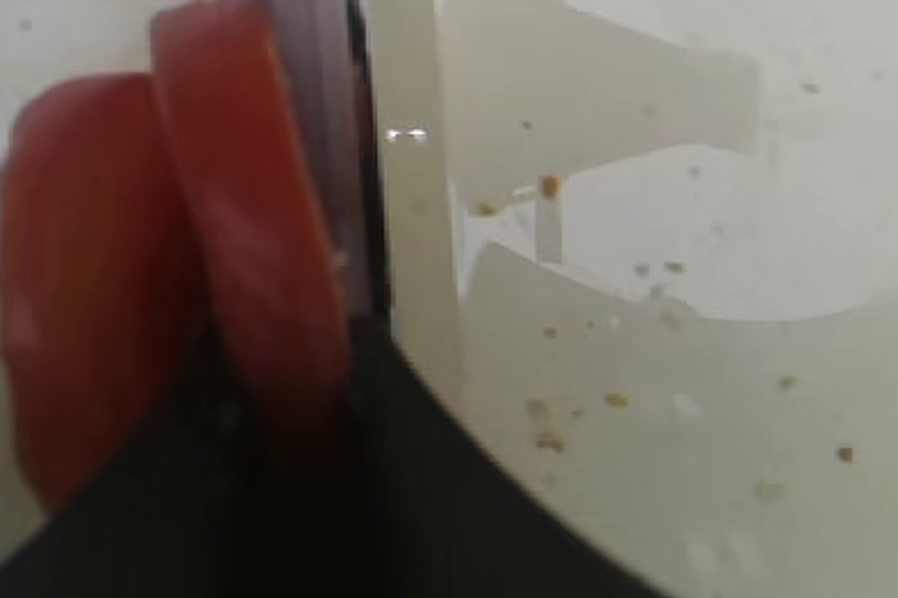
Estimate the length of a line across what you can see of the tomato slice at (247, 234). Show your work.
Physical size ≈ 1.2 cm
Endpoints: (203, 246), (322, 215)
Apparent size = sqrt((322 - 203)^2 + (246 - 215)^2) = 123 px
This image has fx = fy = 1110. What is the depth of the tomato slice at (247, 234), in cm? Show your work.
Depth = focal length * physical size / apparent size = 1110 * 1.2 / 123 = 10.8 cm
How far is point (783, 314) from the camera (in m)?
0.157
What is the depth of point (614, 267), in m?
0.158
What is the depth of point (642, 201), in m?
0.155
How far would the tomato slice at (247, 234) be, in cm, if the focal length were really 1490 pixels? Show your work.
Depth = focal length * physical size / apparent size = 1490 * 1.2 / 123 = 14.5 cm
